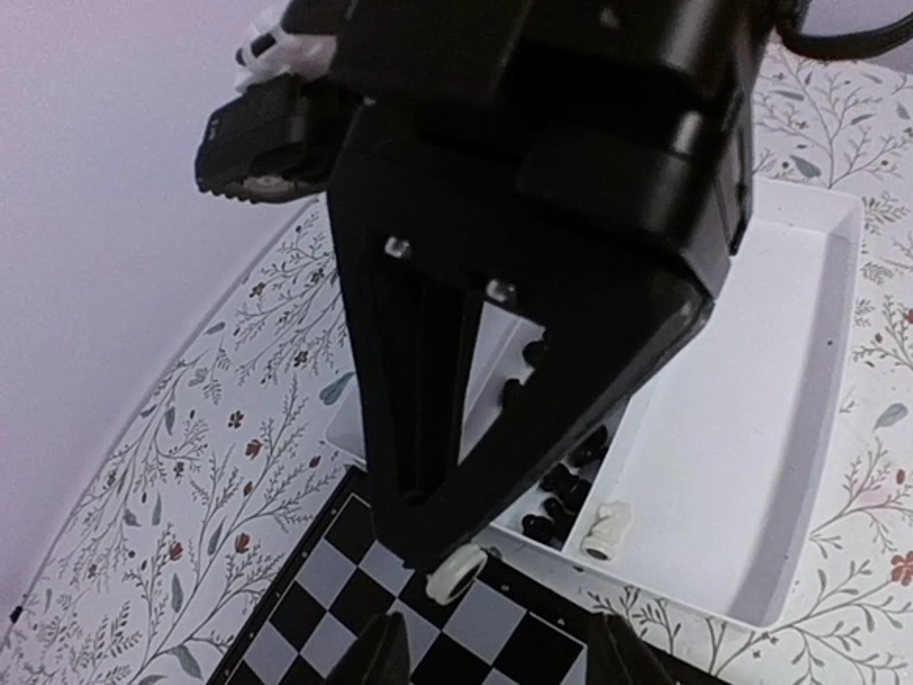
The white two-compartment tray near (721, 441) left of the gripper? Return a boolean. False
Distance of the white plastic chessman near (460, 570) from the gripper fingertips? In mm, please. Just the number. 20
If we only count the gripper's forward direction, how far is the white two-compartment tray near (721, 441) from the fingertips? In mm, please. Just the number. 158
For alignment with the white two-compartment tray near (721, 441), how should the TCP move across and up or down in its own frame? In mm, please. 117 to the right, 61 down
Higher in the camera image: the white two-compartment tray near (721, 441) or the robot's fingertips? The white two-compartment tray near (721, 441)
